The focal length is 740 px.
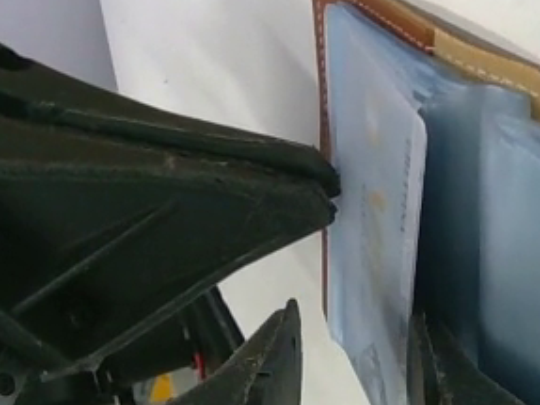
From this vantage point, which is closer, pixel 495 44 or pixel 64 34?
pixel 495 44

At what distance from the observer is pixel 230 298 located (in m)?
0.412

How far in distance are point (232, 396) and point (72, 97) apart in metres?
0.102

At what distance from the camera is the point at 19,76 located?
179 millimetres

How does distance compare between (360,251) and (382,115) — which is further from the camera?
(360,251)

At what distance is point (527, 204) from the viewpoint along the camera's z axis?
0.332 ft

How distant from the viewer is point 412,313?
13.6cm

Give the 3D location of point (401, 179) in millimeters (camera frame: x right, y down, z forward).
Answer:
(23, -4, 127)

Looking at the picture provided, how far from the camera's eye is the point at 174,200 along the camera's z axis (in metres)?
0.171

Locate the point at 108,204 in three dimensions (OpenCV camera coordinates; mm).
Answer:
(-35, 1, 172)

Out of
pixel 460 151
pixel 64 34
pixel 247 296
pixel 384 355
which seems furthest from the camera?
pixel 64 34

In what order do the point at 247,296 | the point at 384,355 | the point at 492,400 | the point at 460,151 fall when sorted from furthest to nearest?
the point at 247,296, the point at 384,355, the point at 460,151, the point at 492,400

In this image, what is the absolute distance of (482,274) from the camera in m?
0.116

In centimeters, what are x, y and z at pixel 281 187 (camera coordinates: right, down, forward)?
(0.3, -0.3, 16.7)

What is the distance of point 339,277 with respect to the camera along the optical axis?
0.610ft

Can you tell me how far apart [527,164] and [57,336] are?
0.127m

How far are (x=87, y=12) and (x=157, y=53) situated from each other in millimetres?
291

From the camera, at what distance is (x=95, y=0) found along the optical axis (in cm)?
69.7

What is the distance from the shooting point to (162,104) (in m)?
0.463

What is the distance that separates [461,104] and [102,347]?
0.382 ft

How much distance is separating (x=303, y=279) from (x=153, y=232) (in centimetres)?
9.6

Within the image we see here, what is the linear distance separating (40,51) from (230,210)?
58.2cm
